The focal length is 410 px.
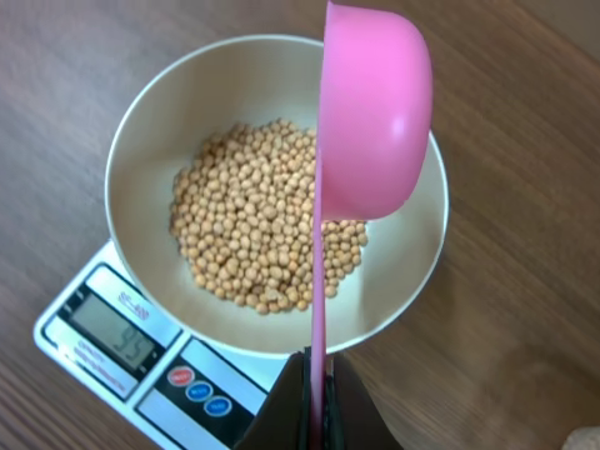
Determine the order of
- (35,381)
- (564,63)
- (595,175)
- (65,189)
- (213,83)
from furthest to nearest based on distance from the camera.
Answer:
(564,63) > (595,175) > (65,189) > (35,381) > (213,83)

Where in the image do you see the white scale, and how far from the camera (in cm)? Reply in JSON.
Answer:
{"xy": [113, 338], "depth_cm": 25.0}

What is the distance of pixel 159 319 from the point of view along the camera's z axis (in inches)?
9.94

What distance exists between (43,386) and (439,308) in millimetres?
268

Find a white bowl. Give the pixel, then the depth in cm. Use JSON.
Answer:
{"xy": [150, 139], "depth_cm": 21.8}

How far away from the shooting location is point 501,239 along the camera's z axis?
320mm

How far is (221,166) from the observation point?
0.802 feet

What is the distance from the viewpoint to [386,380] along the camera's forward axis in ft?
0.919

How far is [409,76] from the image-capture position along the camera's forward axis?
0.114 metres

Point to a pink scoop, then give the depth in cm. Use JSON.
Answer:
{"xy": [374, 105], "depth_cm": 11.4}

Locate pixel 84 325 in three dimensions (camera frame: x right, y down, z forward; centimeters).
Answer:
(-13.0, 6.1, 25.1)

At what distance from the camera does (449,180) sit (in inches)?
12.92

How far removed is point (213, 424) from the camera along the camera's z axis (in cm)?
24.4

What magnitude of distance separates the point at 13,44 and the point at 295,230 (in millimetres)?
264

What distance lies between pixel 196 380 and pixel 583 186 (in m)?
0.351

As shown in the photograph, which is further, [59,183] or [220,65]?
[59,183]

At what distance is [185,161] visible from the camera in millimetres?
244

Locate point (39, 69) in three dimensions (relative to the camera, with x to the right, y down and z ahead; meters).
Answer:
(-0.194, -0.116, 0.309)

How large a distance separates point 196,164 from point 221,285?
0.073 m

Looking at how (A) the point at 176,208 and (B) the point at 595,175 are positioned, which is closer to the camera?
(A) the point at 176,208
